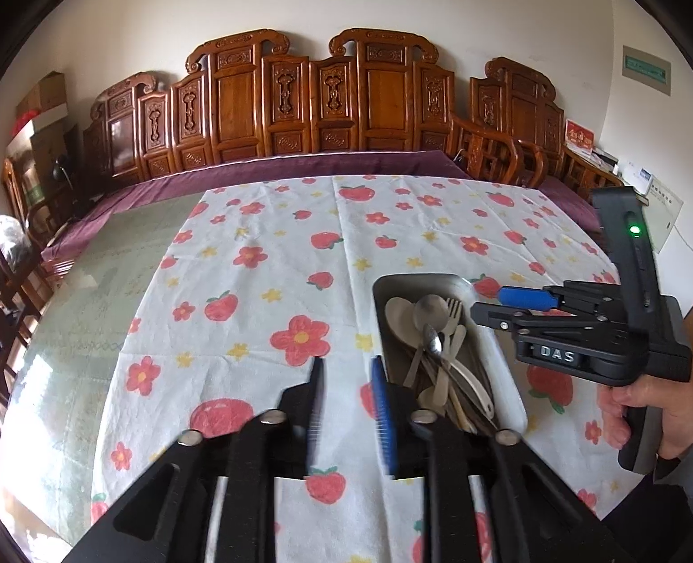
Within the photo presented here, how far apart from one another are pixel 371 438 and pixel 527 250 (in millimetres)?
456

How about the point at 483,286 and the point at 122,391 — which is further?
the point at 483,286

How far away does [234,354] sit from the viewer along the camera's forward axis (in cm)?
29.2

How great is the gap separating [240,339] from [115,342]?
21.3 centimetres

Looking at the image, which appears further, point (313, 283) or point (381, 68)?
point (381, 68)

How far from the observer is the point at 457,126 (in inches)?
43.01

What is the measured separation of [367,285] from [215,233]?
0.312m

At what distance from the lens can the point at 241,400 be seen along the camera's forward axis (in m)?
0.251

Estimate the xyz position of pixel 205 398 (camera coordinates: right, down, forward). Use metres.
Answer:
(-0.152, 0.124, 0.249)

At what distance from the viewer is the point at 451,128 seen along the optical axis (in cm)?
114.5

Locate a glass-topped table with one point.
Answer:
[94, 296]

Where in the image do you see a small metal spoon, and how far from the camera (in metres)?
[432, 343], 0.277 metres

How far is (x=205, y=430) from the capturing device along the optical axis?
0.223 meters

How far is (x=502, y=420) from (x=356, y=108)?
4.248 feet

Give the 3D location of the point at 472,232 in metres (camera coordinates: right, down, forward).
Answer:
(0.242, -0.098, 0.487)

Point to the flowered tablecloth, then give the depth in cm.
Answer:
(305, 260), 41.5 cm

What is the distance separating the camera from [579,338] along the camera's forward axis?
0.112 metres

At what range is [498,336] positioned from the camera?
1.023 feet

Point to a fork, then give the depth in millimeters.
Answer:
(452, 312), 312 millimeters

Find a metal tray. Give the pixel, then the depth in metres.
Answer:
(502, 359), 0.229 metres

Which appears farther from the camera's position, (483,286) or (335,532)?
(483,286)

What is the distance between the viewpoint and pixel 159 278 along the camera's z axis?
386 millimetres
